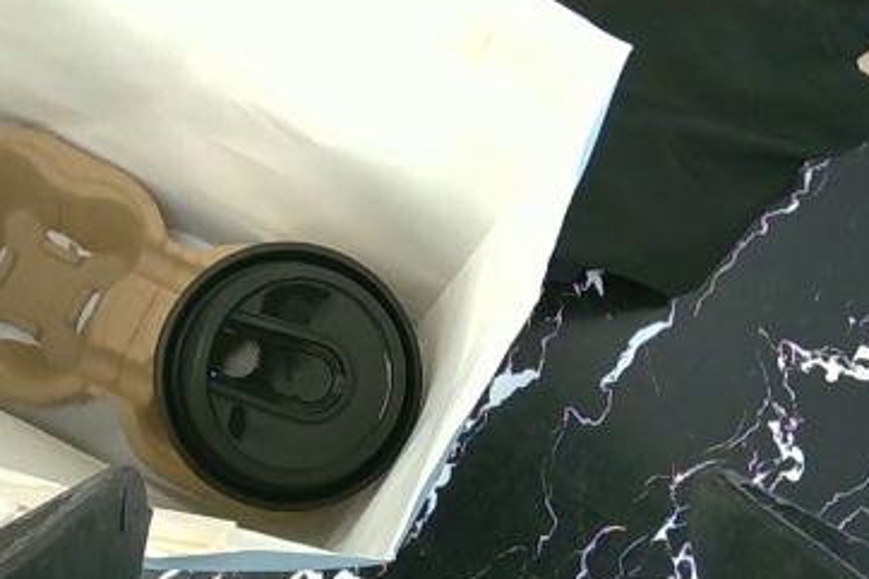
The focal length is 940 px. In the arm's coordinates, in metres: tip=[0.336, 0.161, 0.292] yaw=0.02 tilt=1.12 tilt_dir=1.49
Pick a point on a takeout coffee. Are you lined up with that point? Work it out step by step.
Takeout coffee: at (291, 375)
Going straight down, the gripper lands at: (327, 546)
Offset right in the image ≈ -0.014 m
Offset up in the image ≈ 0.052 m
Image right, in the arm's axes = (cos(yaw), sin(yaw)) = (cos(0.02), sin(0.02)) = (1.000, 0.020)
Image up, in the arm's axes = (-sin(yaw), cos(yaw)) = (-0.020, 1.000)
Move = offset right * image right + offset up * image up = -0.014 * (1.000, 0.020) + 0.052 * (-0.020, 1.000) = (-0.015, 0.052) m
Goal = tip + move = (0.336, 0.161) + (-0.015, 0.052) = (0.321, 0.213) m
Distance to move = sqrt((-0.015)^2 + 0.052^2) = 0.054 m
Lined up (within 0.02 m)? 0.054 >= 0.02, so no
